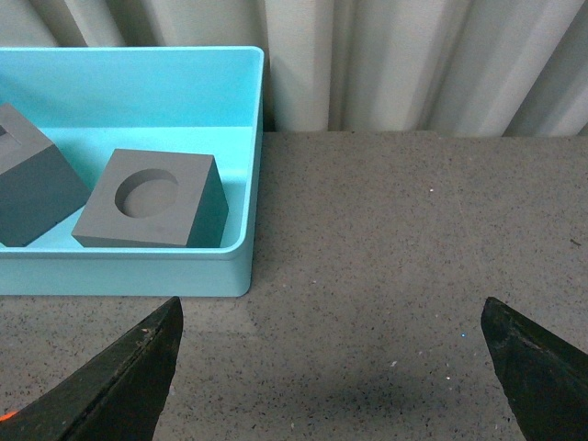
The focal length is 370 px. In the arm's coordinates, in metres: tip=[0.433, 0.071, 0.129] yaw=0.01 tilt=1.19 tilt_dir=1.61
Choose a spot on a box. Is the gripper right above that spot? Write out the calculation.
Box: pixel (242, 267)
Going straight down, the gripper lands at: (317, 433)
Offset right in the picture ~ -0.055 m
Offset up in the picture ~ 0.100 m
Picture right, in the arm's axes = (cos(yaw), sin(yaw)) = (cos(0.01), sin(0.01)) = (1.000, 0.010)
Picture up, in the arm's axes = (-sin(yaw), cos(yaw)) = (-0.010, 1.000)
Move = offset right * picture right + offset up * picture up = -0.055 * (1.000, 0.010) + 0.100 * (-0.010, 1.000) = (-0.056, 0.099) m
New position = tip + move = (0.433, 0.071) + (-0.056, 0.099) = (0.377, 0.170) m
Distance to move = sqrt((-0.056)**2 + 0.099**2) = 0.114 m
Lined up (within 0.02 m)? 0.114 >= 0.02, so no
